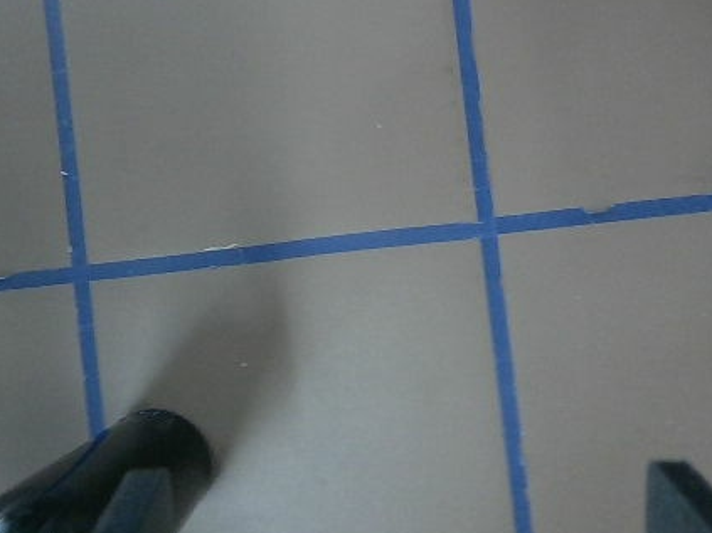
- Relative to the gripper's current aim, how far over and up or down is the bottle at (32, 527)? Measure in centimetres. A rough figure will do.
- Left 14 centimeters, down 9 centimeters
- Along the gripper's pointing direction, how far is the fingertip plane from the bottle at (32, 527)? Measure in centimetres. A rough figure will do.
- 14 centimeters
